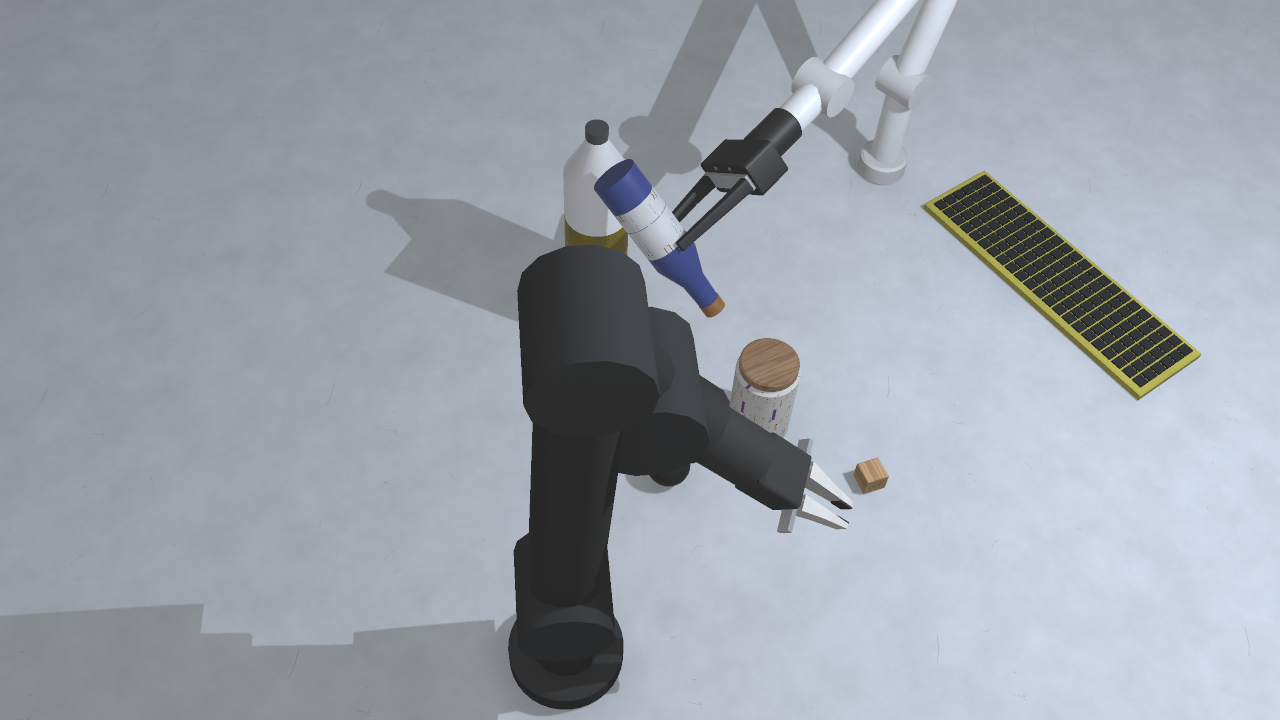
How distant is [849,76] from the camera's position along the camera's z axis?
160.5 cm

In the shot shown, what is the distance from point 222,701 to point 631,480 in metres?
0.558

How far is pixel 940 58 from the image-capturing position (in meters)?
2.101

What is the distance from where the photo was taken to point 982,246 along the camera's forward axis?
1829 millimetres

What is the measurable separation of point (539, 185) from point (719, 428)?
0.911 m

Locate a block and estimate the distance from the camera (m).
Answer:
[870,475], 1.571 m

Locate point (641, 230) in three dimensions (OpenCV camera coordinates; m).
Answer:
(0.002, -0.160, 1.502)

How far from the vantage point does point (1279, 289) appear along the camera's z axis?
1.819m

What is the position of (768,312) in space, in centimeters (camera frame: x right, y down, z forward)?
(18.6, -6.9, 176.2)

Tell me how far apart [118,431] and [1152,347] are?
1426 mm

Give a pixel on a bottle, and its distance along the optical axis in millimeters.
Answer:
(656, 231), 1504 millimeters

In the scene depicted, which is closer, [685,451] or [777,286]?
[685,451]

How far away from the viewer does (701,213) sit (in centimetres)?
187.2

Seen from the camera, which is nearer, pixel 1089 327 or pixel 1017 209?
pixel 1089 327

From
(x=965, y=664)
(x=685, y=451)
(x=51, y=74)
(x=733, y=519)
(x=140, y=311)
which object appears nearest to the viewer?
(x=685, y=451)

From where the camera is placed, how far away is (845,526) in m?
1.215

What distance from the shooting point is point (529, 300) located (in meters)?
0.934

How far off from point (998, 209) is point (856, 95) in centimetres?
32.7

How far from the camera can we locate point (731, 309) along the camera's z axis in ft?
5.786
